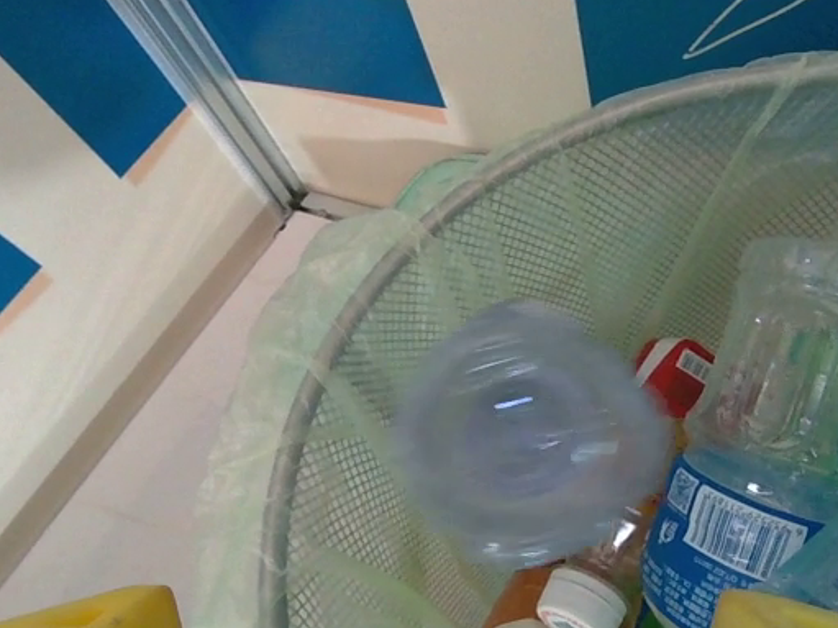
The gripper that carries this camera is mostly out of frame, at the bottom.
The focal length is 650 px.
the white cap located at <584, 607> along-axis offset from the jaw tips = 10.2 cm
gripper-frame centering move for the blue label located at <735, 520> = 8.1 cm to the right, 4.1 cm down
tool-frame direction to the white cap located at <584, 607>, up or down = down
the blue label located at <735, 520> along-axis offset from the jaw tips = 7.5 cm
